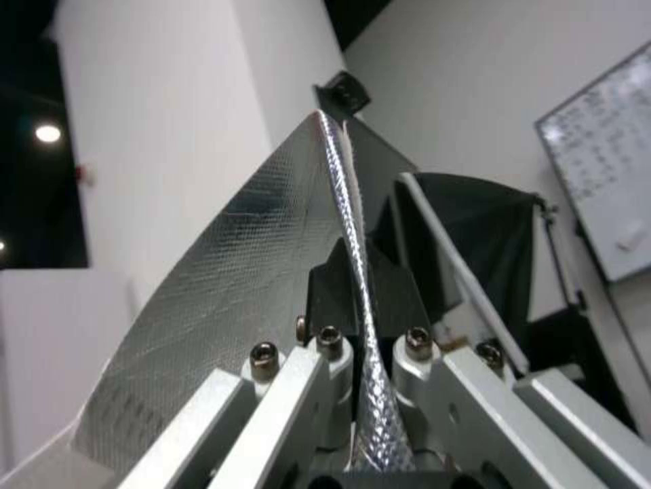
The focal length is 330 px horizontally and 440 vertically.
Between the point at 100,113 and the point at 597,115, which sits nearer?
the point at 100,113

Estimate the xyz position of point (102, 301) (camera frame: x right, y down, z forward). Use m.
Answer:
(-0.944, 0.168, 1.370)

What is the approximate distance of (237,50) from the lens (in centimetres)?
119.6

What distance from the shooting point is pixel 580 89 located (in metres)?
2.228

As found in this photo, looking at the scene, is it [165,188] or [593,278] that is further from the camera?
[593,278]

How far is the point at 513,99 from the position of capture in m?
2.455

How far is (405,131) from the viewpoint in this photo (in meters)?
2.926

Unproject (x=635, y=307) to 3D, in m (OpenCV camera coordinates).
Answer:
(2.002, 0.285, 2.130)

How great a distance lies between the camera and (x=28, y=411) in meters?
1.080

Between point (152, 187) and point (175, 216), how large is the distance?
0.199m

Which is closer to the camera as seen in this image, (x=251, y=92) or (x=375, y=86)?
(x=251, y=92)

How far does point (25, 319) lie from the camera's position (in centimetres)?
115.0

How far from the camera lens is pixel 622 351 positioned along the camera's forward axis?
6.923ft

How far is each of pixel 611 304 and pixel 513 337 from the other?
1493 mm

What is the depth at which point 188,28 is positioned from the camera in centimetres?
135.1

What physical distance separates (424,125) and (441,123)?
14.5 centimetres

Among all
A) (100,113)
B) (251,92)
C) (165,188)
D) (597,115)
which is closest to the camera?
(251,92)

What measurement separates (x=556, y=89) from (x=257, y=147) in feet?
7.462

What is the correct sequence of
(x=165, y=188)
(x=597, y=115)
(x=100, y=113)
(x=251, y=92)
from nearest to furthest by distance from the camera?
1. (x=251, y=92)
2. (x=165, y=188)
3. (x=100, y=113)
4. (x=597, y=115)

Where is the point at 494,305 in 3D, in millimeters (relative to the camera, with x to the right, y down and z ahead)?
(589, 151, 1161)

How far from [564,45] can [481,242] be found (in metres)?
1.867

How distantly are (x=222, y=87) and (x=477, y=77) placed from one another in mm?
2165

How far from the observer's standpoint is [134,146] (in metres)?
1.545
